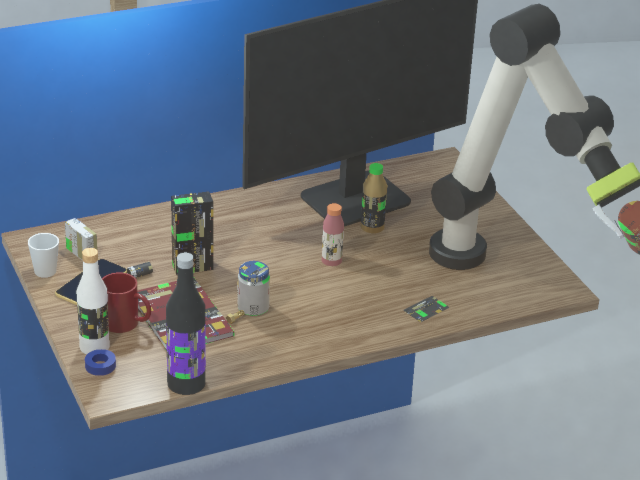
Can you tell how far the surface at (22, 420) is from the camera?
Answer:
4.14 m.
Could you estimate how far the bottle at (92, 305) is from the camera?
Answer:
3.24 m.
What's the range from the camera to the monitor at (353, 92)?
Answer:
3.66 m.
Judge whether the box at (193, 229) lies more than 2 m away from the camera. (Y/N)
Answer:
Y.
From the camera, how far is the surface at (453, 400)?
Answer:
4.69 m.
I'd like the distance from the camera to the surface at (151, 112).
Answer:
3.81 m.
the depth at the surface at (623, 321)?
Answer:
5.04 m.
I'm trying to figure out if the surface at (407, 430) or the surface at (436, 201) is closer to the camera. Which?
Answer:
The surface at (436, 201).
